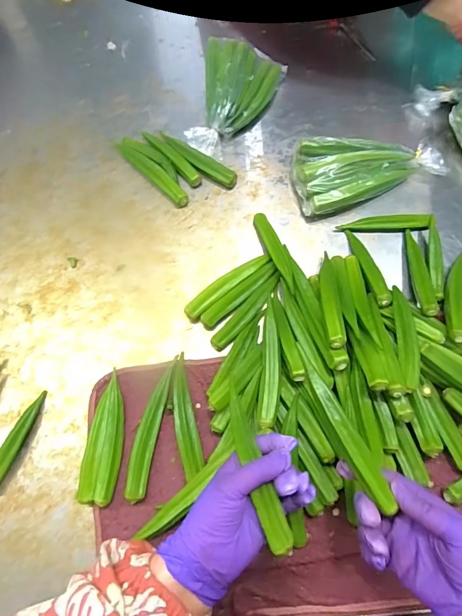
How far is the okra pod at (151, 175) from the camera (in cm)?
57.1
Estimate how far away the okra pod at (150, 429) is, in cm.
44.1
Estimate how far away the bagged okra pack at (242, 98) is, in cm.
59.4
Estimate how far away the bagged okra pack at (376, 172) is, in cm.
54.5
